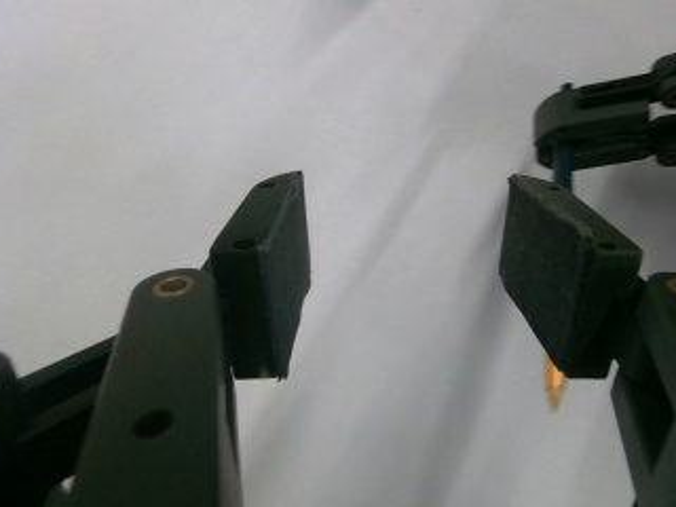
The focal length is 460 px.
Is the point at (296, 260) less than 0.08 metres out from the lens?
No.
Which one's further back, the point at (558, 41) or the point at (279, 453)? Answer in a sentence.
Between the point at (558, 41) and the point at (279, 453), the object deeper in the scene is the point at (558, 41).
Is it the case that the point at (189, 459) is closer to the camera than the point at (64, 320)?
Yes.
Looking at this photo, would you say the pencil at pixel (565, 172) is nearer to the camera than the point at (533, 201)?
No.
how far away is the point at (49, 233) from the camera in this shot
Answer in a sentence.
From the viewpoint of this photo, the point at (49, 233) is 0.189 metres away.
